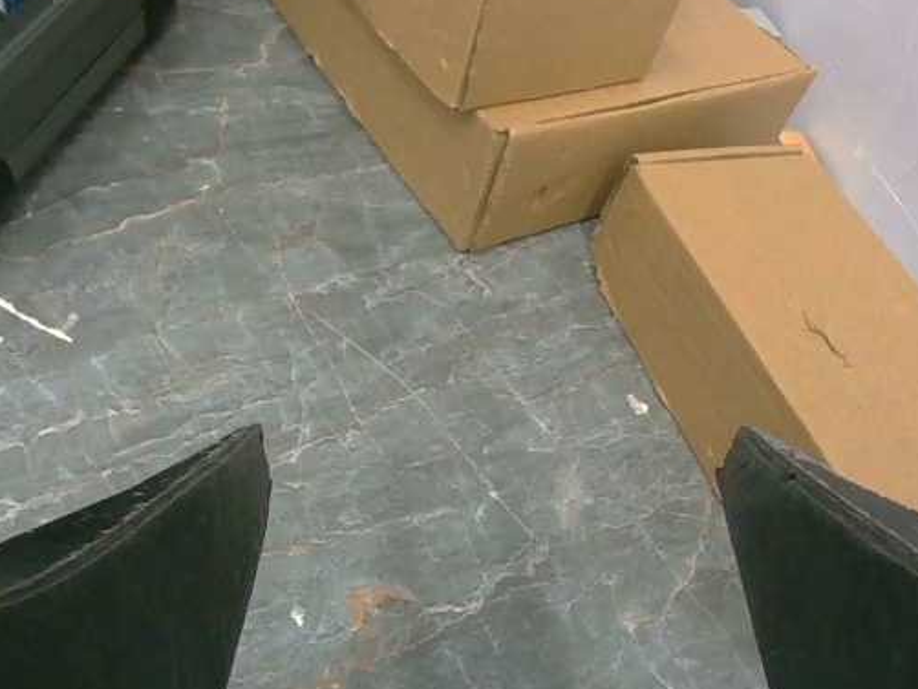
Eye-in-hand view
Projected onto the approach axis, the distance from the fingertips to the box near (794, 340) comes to 9 cm.
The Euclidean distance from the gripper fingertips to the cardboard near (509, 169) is 17 cm.
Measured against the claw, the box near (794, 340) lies right.
